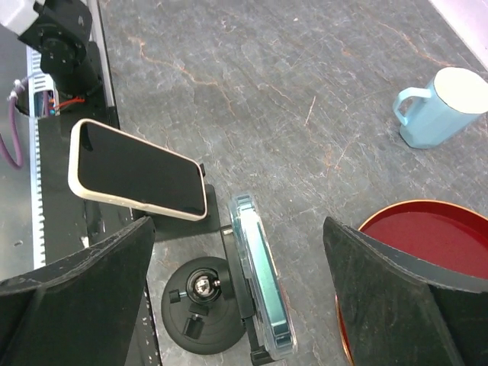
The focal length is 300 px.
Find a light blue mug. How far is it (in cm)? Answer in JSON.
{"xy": [453, 99], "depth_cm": 39.6}
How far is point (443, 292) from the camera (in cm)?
6.2
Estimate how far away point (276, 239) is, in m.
0.412
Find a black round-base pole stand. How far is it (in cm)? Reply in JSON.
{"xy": [202, 322], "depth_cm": 35.3}
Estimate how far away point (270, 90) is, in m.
0.522
